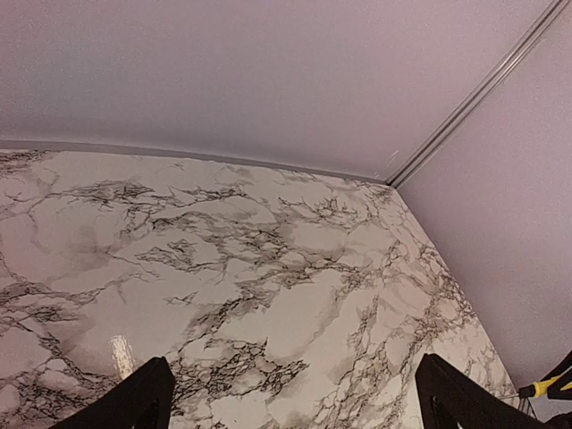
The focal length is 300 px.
pixel (176, 333) further than 20 cm from cam
(yes/no) Answer: yes
Is pixel (314, 364) nearer the camera than pixel (517, 231) is? (yes/no) Answer: yes
What depth would a depth sensor at the camera report for pixel (500, 31)? (Unit: centimetres) Answer: roughly 49.3 cm
Is pixel (88, 72) or pixel (534, 114) the nearer one? Answer: pixel (88, 72)
Can you measure pixel (176, 333) to pixel (487, 271)? (Unit: centimetres) Answer: roughly 74.4 cm
Estimate, in the real 3D scene, the distance from pixel (500, 31) to pixel (517, 231). (Unit: centimetres) Answer: roughly 48.8 cm
